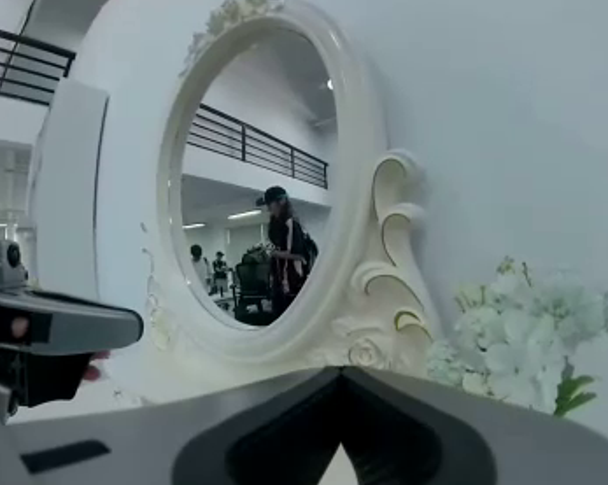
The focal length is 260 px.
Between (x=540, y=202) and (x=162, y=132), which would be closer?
(x=540, y=202)

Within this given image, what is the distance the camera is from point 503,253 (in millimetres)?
238

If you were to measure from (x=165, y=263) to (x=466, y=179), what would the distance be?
1.891 ft

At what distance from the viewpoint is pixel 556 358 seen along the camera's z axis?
0.11 m

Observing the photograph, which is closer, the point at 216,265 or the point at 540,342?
the point at 540,342

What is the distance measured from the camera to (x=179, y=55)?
1.962 ft

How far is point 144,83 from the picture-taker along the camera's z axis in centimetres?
73.6

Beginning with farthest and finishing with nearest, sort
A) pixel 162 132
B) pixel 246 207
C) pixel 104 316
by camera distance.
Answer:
pixel 162 132 → pixel 246 207 → pixel 104 316

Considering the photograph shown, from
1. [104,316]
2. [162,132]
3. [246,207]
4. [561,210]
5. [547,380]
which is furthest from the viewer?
[162,132]

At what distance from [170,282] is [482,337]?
561 mm

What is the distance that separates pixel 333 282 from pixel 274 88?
0.36 metres

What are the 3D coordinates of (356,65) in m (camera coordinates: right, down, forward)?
(0.063, -0.229, 0.296)

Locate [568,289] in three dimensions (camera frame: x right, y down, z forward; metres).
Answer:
(0.176, 0.034, 0.126)

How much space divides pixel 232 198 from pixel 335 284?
0.29m

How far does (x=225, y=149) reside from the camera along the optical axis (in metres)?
0.52

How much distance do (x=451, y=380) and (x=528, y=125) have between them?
28.4 cm

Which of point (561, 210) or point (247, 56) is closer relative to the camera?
point (561, 210)

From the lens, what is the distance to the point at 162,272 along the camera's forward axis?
55.7cm

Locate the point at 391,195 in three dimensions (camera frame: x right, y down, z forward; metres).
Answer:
(0.096, -0.052, 0.278)

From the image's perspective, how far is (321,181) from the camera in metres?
0.36

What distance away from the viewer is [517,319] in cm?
13.8

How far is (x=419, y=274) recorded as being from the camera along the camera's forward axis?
27.7cm

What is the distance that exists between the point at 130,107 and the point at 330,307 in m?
0.97
